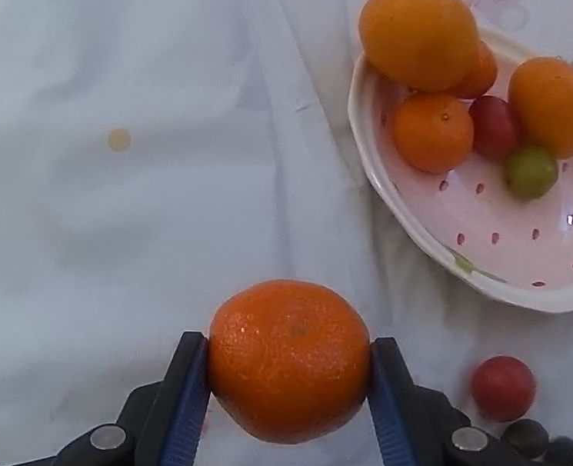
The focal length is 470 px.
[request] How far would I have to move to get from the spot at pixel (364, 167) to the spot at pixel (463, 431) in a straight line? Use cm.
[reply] My estimate is 15.1 centimetres.
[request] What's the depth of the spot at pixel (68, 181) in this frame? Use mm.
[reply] It's roughly 186 millimetres from the lens.
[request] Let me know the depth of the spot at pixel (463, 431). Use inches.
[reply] Its depth is about 3.1 inches.
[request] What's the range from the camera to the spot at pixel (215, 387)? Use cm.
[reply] Estimated at 11.0 centimetres.
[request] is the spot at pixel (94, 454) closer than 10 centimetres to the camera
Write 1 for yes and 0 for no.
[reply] 1
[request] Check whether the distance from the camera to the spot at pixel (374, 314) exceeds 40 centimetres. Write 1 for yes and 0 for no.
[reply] 0
